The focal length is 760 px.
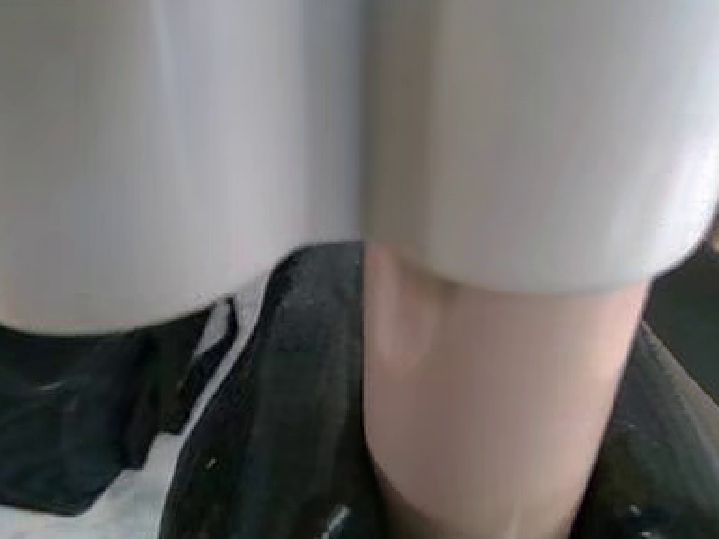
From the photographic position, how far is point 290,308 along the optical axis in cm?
7.2

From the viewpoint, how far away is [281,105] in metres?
0.062

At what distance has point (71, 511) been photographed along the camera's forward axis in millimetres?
805

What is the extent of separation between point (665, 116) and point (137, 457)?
34.16 inches

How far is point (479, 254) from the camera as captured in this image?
61 mm

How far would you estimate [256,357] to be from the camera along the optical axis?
0.067 metres

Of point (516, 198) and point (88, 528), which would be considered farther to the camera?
point (88, 528)

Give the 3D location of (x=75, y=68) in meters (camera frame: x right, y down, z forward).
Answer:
(-0.021, -0.015, 0.054)

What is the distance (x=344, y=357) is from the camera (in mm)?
65

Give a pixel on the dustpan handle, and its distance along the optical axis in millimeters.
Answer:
(501, 377), 58 millimeters

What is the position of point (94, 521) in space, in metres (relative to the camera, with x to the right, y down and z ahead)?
(-0.289, 0.276, 0.812)

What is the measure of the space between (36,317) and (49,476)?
782mm

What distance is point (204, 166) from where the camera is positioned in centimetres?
6.1

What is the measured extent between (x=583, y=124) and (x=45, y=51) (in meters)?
0.040

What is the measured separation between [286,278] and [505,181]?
1.06 inches

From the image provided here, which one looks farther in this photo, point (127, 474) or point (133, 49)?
point (127, 474)

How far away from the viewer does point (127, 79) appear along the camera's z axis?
2.18 inches
